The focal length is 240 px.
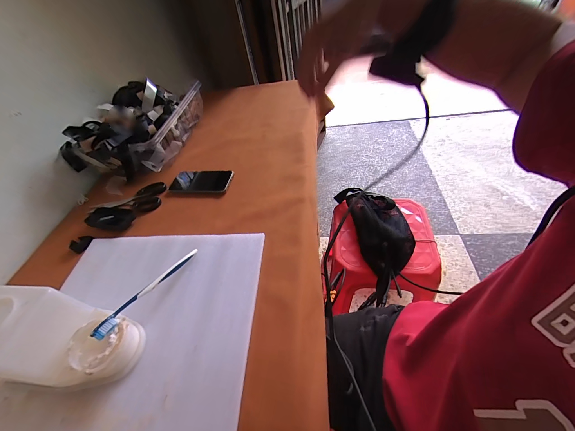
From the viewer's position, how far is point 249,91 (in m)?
0.855

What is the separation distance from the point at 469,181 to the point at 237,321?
1439 millimetres

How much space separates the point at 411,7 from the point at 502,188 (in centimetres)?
132.5

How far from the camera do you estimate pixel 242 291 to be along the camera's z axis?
15.80 inches

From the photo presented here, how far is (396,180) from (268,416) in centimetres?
132.0

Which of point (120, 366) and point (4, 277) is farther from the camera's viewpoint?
point (4, 277)

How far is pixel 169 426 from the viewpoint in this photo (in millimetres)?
292

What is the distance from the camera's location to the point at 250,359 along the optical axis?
332 mm

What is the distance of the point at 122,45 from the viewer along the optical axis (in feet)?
2.425

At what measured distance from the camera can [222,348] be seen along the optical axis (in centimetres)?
34.3

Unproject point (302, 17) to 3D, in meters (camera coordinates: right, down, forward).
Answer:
(0.052, -0.672, 0.830)

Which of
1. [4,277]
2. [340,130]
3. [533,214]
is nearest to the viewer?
[4,277]

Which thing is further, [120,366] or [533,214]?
[533,214]

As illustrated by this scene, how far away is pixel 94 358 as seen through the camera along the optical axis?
31.6 centimetres

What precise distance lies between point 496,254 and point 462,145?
0.700m

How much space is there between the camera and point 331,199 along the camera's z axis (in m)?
1.370

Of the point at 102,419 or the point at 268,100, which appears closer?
the point at 102,419

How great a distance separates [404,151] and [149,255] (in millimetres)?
1437

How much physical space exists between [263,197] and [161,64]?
0.727 m

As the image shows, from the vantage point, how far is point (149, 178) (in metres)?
0.645

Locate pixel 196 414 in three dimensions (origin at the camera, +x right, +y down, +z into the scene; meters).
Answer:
(-0.110, 0.242, 0.297)

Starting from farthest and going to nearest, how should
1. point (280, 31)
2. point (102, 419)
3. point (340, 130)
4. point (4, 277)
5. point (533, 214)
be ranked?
1. point (340, 130)
2. point (533, 214)
3. point (280, 31)
4. point (4, 277)
5. point (102, 419)

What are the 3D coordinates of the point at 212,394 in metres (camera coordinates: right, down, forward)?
(-0.095, 0.226, 0.308)
